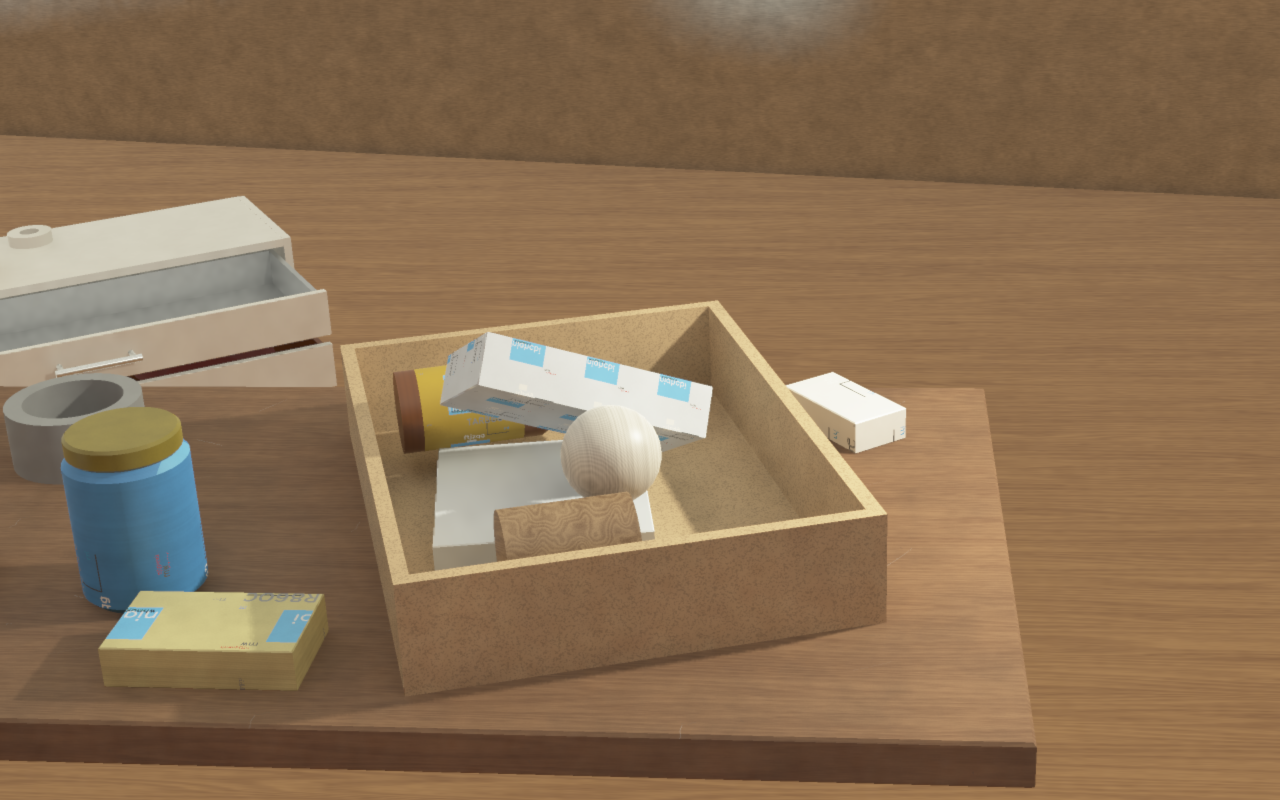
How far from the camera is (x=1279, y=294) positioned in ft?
12.97

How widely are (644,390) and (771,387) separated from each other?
10.5 centimetres

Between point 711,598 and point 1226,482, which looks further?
point 1226,482

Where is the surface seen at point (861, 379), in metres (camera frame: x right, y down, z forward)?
(0.426, -0.039, 3.626)

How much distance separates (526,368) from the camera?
1249 millimetres

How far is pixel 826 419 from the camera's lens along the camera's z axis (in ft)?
4.67

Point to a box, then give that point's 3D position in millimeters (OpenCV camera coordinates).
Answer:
(215,641), at (-255, 145, 1132)

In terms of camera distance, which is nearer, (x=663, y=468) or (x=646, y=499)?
(x=646, y=499)

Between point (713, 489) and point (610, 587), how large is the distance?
9.69 inches

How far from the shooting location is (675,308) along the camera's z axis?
1.49 meters

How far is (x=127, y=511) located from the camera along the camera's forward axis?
1.19 metres

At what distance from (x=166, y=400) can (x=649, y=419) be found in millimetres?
487

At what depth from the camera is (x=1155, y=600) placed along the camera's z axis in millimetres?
2794

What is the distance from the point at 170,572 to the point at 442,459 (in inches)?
9.11

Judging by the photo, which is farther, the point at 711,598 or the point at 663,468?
the point at 663,468

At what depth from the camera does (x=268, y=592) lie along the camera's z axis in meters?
1.24

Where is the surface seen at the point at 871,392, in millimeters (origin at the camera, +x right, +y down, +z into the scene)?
(177, -6, 1445)

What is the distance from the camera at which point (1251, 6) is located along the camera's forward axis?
173.39 inches
